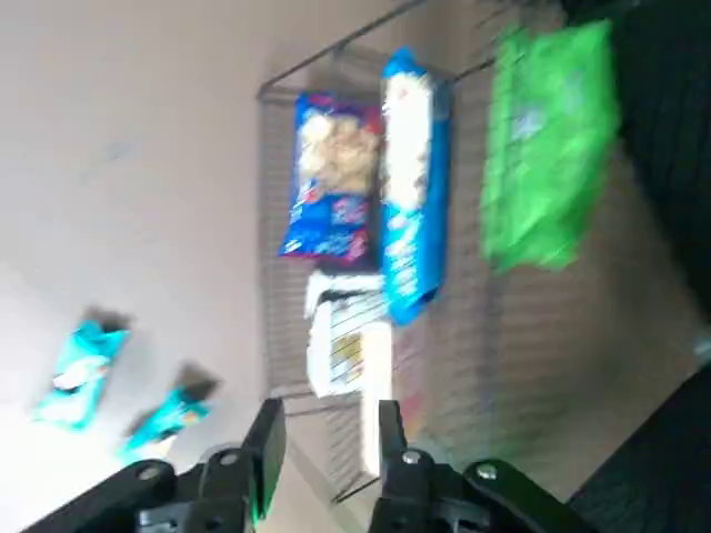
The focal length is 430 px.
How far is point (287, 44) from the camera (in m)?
0.516
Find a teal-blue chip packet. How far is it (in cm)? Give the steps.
Location: (90, 352)
Edge pixels: (60, 424), (102, 325)
Span in pixels = √((102 − 60)² + (424 − 325)²) = 108 px
Actual span ≈ 13.4 cm
Depth = focal length × actual span / span in pixels = 430 × 13.4 / 108 = 53.4 cm
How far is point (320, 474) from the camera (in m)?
0.641
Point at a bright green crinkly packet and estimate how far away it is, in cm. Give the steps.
Location: (553, 116)
Edge pixels: (488, 139), (609, 150)
Span in pixels = √((609 − 488)² + (150 − 139)²) = 121 px
Actual span ≈ 5.8 cm
Depth = focal length × actual span / span in pixels = 430 × 5.8 / 121 = 20.6 cm
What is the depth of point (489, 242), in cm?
22.9
